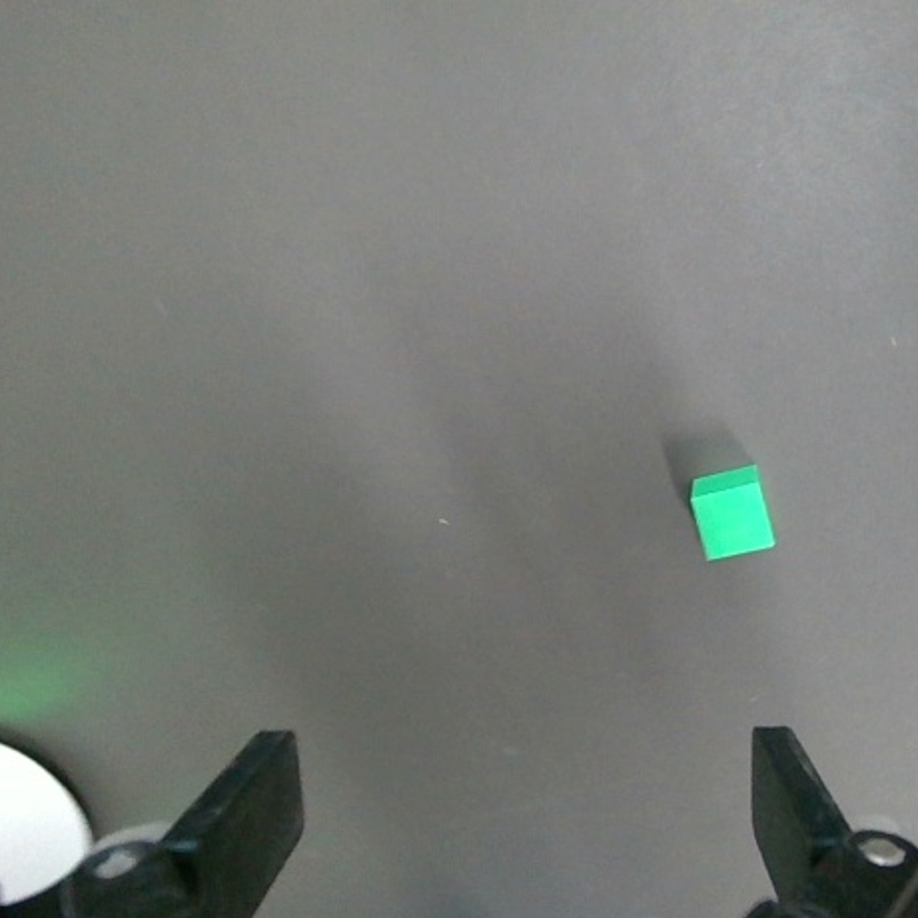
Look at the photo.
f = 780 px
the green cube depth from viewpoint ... 395 mm
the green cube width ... 35 mm
